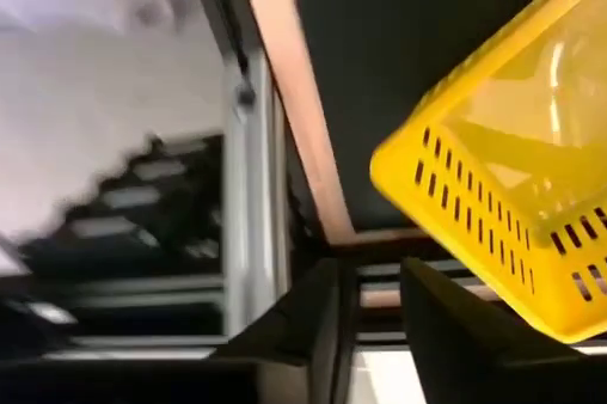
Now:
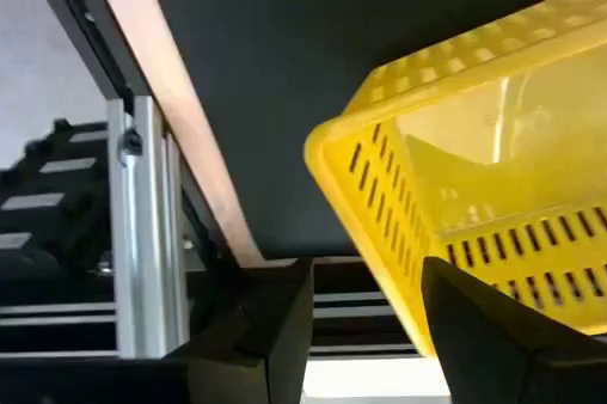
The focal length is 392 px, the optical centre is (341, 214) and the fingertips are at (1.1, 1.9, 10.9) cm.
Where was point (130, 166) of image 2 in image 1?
[243, 124]
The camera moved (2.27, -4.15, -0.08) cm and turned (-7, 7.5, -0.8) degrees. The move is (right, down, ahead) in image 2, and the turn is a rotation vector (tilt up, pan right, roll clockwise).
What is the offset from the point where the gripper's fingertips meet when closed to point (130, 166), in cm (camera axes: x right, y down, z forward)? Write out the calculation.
In image 1: (243, 124)
Lens distortion: small
Corrected for the turn = (243, 124) rotated by (7, -7.5, 0.8) degrees = (183, 65)
Shift in y = 65 - 166 = -101 px
Pixels from centre = 65 - 214 = -149 px
Depth = (focal length * move down - pixels from centre * move ahead) / shift = (392 * (-4.15) - (-149) * (-0.08)) / (-101) = (-1626.8 - 11.92) / (-101) = -1638.72 / (-101) = 16.2 cm
Right of the camera = (x - centre x) * depth / focal length = (130 - 341) * 16.2 / 392 = -8.7 cm
Down from the camera = (y - centre y) * depth / focal length = (166 - 214) * 16.2 / 392 = -2.0 cm
From the fingertips = (right, down, depth) - fingertips = (-8.7, -2.0, 16.2) - (1.1, 1.9, 10.9) = (-9.8, -3.9, 5.3) cm
Would closing now pinch that exact spot? no
